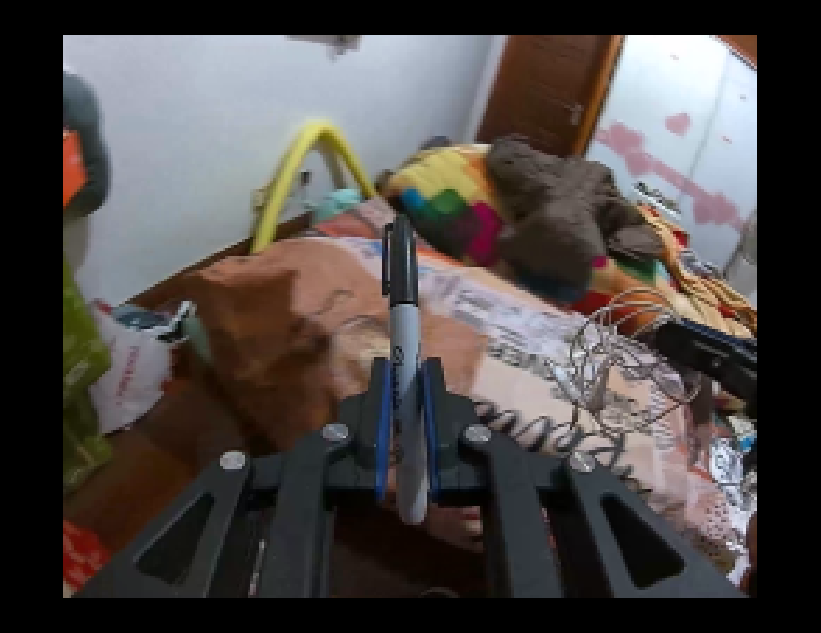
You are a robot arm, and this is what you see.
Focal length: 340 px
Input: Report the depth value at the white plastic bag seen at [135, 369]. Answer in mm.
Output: 612 millimeters
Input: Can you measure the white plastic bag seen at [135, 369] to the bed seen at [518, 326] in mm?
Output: 867 millimeters
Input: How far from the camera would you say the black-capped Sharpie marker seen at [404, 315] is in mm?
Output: 130 millimeters
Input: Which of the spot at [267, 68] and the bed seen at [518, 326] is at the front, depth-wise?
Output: the bed seen at [518, 326]
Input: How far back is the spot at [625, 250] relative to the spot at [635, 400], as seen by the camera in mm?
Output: 199 millimeters
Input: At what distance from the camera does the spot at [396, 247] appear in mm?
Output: 146 millimeters
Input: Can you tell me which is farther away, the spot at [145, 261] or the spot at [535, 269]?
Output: the spot at [145, 261]
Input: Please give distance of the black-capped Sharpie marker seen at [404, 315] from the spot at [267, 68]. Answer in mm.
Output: 1152 millimeters
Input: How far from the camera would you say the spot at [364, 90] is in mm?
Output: 1283 millimeters
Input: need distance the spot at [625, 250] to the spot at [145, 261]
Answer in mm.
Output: 1364 millimeters
